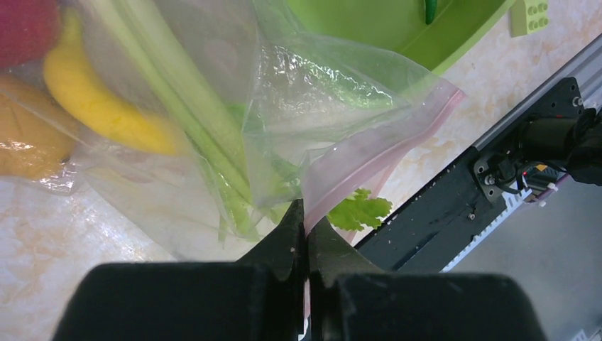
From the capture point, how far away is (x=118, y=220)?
27.4cm

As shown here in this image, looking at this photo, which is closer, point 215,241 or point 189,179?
point 189,179

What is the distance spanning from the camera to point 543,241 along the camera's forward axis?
477 millimetres

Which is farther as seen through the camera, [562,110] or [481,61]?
[562,110]

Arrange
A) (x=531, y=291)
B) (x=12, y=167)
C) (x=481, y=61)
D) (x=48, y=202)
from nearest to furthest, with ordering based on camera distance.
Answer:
(x=12, y=167) → (x=48, y=202) → (x=481, y=61) → (x=531, y=291)

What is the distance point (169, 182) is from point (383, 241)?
0.250m

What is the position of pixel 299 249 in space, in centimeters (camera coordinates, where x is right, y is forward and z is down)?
(-0.2, 9.4, 2.4)

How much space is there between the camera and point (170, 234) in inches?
11.48

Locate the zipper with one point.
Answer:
(387, 150)

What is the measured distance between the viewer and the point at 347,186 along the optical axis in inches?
4.91

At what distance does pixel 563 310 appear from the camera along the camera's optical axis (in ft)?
1.763

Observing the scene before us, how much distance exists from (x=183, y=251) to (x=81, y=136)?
13.4cm

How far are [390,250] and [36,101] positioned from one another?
14.67 inches

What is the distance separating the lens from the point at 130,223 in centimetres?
27.8

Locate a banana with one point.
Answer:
(99, 107)

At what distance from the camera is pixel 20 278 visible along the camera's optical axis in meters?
0.258

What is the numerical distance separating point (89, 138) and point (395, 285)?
29.1cm

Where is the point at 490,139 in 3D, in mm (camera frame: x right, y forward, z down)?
(239, 394, -40)

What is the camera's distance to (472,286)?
0.033 m
